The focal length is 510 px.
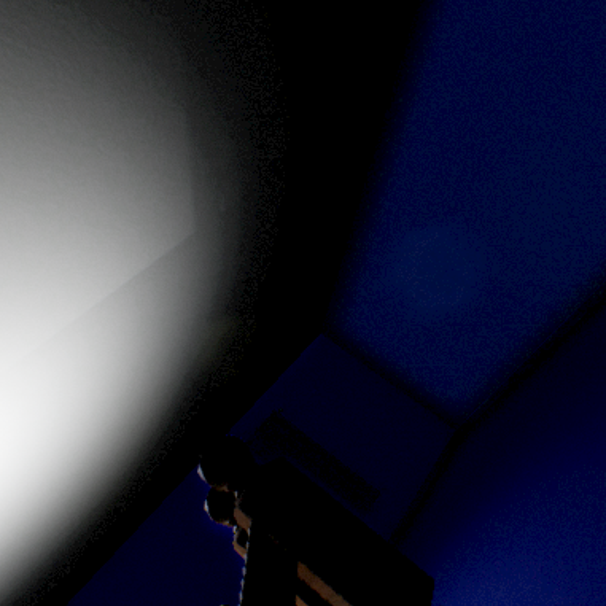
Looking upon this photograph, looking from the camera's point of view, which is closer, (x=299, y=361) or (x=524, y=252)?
(x=524, y=252)

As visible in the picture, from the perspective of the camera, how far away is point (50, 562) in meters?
5.64

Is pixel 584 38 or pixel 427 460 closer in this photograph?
pixel 584 38

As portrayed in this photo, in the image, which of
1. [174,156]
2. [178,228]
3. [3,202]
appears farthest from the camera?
[178,228]

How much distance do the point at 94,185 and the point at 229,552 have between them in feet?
20.8

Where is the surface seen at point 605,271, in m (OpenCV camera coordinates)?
(3.32, -0.34, 5.47)

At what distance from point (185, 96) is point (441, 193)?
389 centimetres

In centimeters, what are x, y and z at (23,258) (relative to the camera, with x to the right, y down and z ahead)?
(-154, -24, 288)

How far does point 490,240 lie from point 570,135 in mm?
1586

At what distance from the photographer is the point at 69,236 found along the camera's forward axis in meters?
3.06

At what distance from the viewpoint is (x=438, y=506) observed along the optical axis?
6546 millimetres

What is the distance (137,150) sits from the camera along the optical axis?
3110 mm

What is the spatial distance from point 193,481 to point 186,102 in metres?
6.43

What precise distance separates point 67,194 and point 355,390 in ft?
23.7

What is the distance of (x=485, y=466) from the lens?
5508 millimetres

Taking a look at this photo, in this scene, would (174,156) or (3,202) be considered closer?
(3,202)

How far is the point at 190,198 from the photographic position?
3826mm

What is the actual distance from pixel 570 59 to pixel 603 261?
214 centimetres

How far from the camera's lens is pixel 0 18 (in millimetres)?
2092

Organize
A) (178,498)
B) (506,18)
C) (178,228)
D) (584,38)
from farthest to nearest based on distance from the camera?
(178,498) → (506,18) → (584,38) → (178,228)

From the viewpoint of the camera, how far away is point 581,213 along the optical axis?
17.3ft

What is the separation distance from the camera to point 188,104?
3.24m

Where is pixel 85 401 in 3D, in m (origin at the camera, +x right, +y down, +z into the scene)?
(-1.80, 0.83, 4.28)
